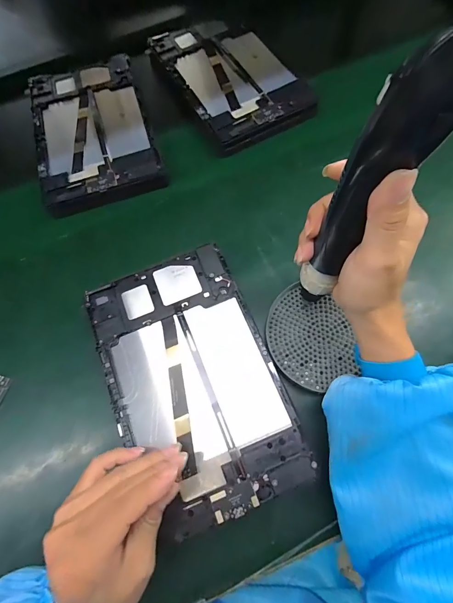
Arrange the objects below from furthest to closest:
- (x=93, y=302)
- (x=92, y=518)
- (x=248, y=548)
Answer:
(x=93, y=302) > (x=248, y=548) > (x=92, y=518)

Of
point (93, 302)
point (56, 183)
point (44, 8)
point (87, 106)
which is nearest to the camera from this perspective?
point (93, 302)

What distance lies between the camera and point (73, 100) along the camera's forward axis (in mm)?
444

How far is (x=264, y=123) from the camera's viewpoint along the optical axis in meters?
0.401

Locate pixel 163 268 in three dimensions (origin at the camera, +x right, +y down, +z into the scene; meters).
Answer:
(-0.067, -0.035, 0.333)

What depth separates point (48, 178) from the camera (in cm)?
38.9

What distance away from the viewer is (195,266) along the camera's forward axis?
331 mm

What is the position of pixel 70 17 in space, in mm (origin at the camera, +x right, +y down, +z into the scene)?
(-396, -722, 800)

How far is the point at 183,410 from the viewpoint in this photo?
0.285m

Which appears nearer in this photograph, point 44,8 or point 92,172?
point 92,172

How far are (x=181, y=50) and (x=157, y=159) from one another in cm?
20.8

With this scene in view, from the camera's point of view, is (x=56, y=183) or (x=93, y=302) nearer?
(x=93, y=302)

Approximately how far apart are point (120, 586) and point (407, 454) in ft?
0.702

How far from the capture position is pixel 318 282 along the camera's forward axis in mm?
262

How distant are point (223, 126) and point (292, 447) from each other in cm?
38.0

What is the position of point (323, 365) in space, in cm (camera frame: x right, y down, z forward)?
(9.5, 6.3, 31.0)

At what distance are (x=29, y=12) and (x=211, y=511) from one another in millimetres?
1065

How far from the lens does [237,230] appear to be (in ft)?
1.220

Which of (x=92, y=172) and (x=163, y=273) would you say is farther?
(x=92, y=172)

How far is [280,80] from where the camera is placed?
1.398ft

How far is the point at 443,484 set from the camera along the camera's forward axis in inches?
8.65

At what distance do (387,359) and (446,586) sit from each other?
0.153 metres

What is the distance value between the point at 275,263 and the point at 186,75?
312 mm
